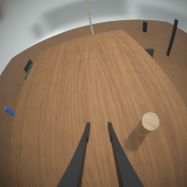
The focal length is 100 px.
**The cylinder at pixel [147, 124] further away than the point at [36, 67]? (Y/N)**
N.

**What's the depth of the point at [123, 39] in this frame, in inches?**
16.6

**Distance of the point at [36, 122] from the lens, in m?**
0.250

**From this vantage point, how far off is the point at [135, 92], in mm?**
244

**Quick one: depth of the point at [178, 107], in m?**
0.187

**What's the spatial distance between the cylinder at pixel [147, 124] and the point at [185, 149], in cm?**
15.0

